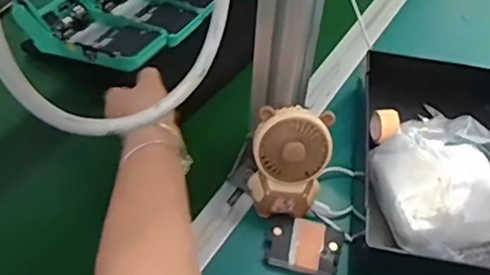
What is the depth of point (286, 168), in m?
0.455
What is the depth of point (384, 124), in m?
0.545
